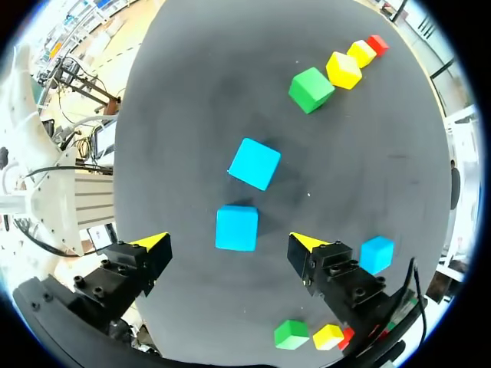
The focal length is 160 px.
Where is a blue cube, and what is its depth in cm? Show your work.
Location: (236, 227)
Opposite edges: (216, 227), (257, 229)
Size in pixels = sqrt((257 - 216)^2 + (229 - 227)^2) = 41 px
True size ≈ 3.0 cm
Depth = focal length * true size / size in pixels = 160 * 3.0 / 41 = 11.7 cm
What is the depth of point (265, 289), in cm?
13.8
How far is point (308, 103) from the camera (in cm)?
12.6
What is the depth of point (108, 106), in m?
1.012
